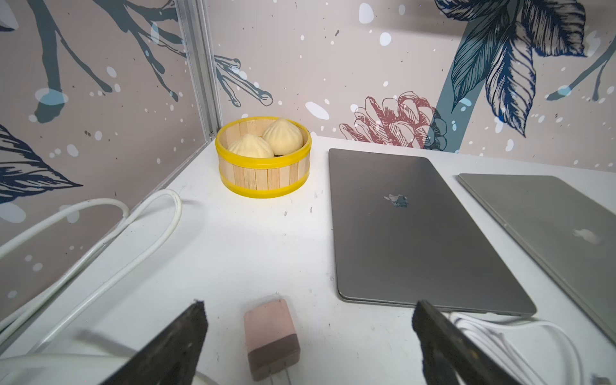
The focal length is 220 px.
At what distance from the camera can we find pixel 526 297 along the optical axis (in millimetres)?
234

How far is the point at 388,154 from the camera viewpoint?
0.459 metres

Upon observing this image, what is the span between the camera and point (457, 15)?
1.333ft

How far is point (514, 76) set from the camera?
452mm

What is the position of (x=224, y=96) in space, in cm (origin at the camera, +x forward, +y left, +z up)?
(52.9, 20.2, 21.0)

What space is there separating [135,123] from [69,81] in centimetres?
9.4

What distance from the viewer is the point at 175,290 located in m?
0.227

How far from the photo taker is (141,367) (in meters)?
0.063

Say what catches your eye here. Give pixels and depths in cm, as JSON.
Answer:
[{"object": "bamboo steamer", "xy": [263, 176], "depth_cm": 32.3}, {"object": "pink charger brick", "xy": [269, 337], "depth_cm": 18.0}]

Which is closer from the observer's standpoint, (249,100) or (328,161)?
(328,161)

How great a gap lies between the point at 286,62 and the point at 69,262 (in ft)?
1.578

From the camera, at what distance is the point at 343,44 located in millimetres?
451

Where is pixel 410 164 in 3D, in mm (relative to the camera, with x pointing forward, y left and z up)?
(433, -207, 46)

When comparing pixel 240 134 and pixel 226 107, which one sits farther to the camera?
pixel 226 107

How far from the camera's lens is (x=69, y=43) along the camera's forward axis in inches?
10.19

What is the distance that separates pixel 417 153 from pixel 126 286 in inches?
21.50

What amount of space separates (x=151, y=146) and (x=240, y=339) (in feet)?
1.157

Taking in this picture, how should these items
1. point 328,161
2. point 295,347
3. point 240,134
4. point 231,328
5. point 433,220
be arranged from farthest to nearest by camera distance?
point 328,161 > point 240,134 > point 433,220 > point 231,328 > point 295,347
